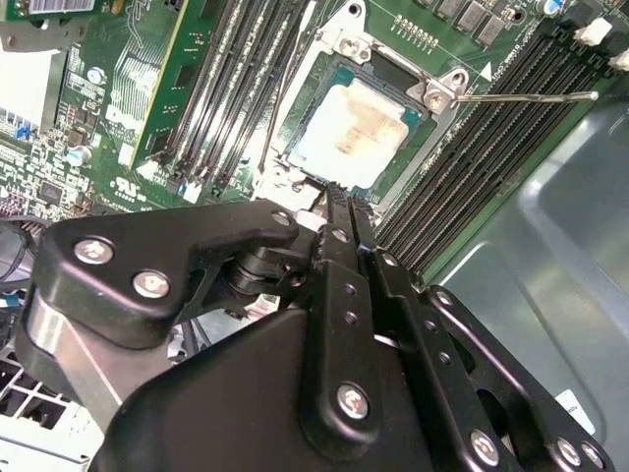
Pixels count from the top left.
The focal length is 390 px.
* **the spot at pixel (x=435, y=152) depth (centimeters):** 19.6
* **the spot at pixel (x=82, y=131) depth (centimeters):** 19.9
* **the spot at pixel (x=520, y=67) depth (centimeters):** 17.0
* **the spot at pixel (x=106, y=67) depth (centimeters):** 18.2
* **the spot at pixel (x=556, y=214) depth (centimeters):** 17.9
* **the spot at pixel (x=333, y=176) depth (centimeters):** 19.8
